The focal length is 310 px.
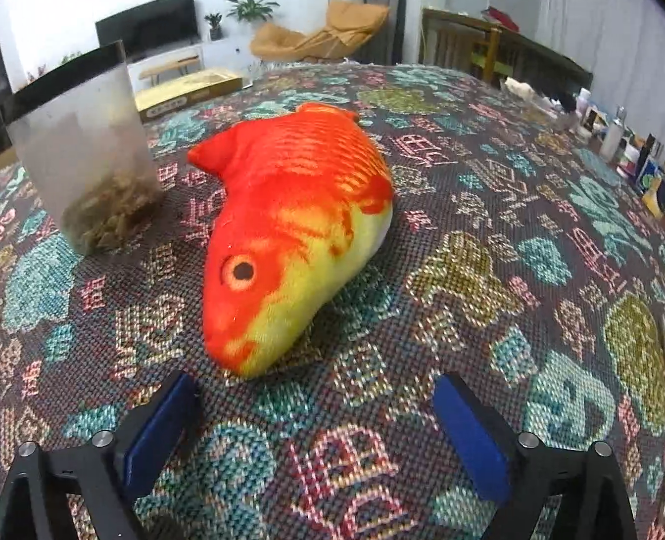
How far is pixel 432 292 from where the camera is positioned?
138mm

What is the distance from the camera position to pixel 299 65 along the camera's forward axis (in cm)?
45.2

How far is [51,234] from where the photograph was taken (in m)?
0.17

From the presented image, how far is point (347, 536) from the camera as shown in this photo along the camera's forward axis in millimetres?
73

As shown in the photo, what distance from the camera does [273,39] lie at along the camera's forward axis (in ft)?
5.14

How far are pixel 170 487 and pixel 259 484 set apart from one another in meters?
0.04

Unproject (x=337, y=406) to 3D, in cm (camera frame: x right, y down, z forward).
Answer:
(0.2, 5.1, 10.6)

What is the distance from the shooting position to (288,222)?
110mm

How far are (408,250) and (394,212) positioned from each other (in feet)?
0.10

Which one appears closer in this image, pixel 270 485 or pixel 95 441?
pixel 95 441

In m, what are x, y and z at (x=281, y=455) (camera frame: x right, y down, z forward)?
(-0.017, 0.065, 0.093)

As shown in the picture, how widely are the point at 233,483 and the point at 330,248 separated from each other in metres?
0.09

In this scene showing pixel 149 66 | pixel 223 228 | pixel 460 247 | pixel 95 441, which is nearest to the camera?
pixel 95 441

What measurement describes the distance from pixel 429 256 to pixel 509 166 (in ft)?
0.56

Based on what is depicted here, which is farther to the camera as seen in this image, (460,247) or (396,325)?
(460,247)

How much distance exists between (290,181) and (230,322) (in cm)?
6.1

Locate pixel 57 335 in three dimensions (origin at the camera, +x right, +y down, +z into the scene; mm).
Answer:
(-150, 33, 113)

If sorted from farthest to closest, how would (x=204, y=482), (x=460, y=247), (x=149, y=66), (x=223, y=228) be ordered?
1. (x=149, y=66)
2. (x=460, y=247)
3. (x=223, y=228)
4. (x=204, y=482)

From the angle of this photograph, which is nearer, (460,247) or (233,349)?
(233,349)

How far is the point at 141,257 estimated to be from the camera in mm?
151

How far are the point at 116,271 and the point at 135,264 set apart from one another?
0.01 m

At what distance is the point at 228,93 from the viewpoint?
13.42 inches

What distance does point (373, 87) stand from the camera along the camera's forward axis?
0.36 metres
